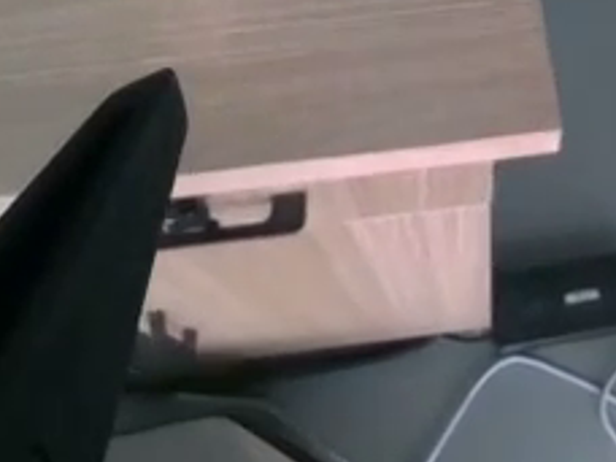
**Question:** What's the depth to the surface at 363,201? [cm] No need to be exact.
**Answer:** Approximately 55 centimetres.

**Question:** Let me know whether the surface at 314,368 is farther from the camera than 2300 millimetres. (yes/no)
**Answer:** No.

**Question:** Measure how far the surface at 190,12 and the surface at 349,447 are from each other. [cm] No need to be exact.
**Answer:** ~76 centimetres

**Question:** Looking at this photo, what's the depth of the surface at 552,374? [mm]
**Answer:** That's 1094 millimetres.

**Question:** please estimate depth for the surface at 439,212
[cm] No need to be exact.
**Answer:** Roughly 59 centimetres.

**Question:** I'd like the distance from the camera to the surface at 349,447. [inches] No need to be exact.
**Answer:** Maybe 44 inches.

